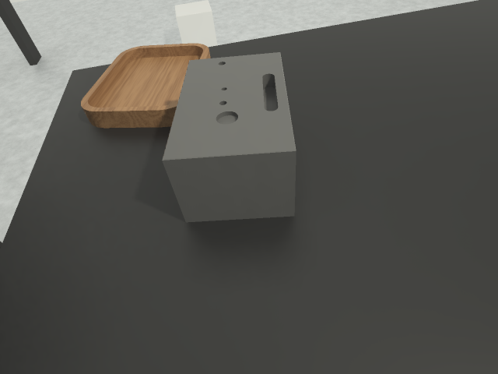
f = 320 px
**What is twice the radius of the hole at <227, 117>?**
16 millimetres

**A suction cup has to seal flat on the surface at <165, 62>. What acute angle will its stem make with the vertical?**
0 deg

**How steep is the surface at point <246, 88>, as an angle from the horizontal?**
0 deg

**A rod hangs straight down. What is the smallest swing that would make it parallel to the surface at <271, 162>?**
0 deg

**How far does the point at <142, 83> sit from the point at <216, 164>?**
245 millimetres

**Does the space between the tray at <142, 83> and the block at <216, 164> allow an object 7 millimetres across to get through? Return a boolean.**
true

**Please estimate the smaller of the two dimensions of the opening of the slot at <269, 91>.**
10 millimetres

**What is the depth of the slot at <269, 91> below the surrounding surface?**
12 millimetres

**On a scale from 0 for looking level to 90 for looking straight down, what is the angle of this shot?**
47 deg

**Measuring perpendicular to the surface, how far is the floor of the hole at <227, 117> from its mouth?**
4 millimetres

